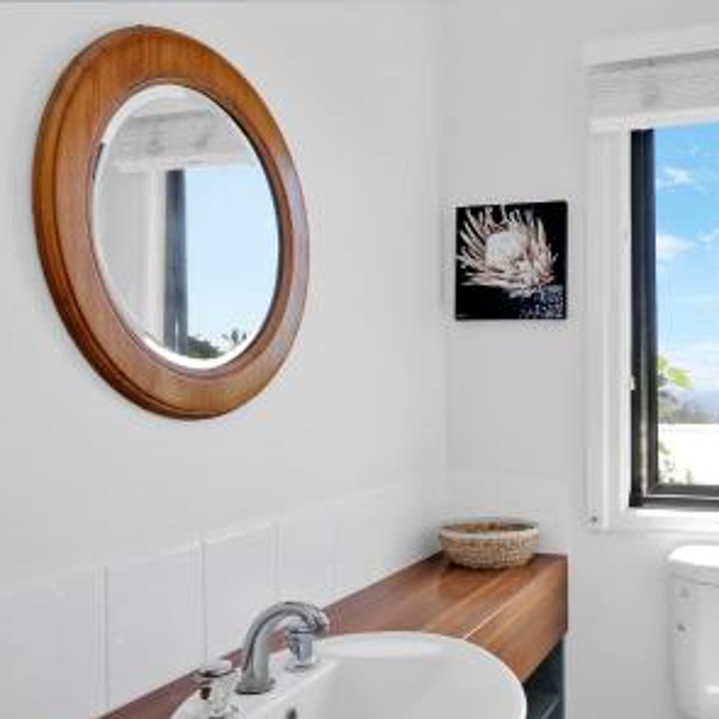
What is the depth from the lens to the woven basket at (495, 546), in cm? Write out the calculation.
Opposite edges: (438, 540), (539, 540)
Actual size parallel to the image plane ≈ 24.7 cm
Size in pixels = 539 - 438 = 101 px
Focal length ≈ 840 px
Depth = focal length · actual size / size in pixels = 840 · 24.7 / 101 = 205.4 cm
